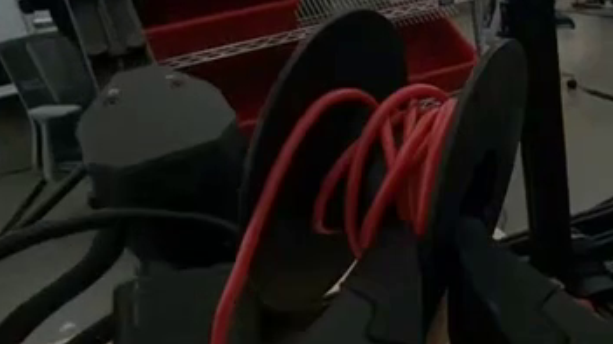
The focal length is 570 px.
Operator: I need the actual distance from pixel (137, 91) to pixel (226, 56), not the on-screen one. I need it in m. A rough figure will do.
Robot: Just about 1.5 meters.
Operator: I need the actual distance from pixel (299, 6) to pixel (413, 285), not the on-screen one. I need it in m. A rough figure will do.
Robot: Just about 1.7 meters.
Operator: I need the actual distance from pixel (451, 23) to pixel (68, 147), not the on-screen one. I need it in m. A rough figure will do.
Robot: Just about 2.0 meters.
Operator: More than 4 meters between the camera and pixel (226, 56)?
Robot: No.
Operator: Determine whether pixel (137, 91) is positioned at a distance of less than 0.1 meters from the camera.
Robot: No.
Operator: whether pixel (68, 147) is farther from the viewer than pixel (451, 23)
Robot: Yes.
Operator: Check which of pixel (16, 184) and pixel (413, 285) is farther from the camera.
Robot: pixel (16, 184)
